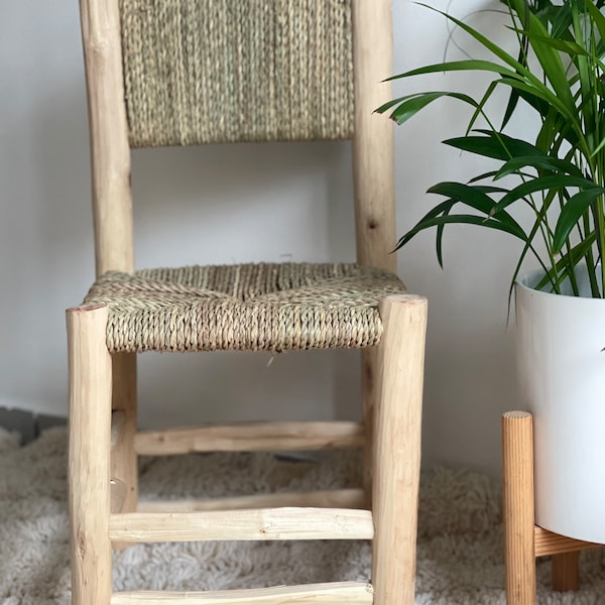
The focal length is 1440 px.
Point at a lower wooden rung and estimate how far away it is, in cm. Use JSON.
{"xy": [242, 525], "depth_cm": 170.8}
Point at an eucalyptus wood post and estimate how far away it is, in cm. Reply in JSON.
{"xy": [399, 450], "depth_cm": 169.6}
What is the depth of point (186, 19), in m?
1.939
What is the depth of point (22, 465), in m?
2.330
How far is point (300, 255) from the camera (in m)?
2.249
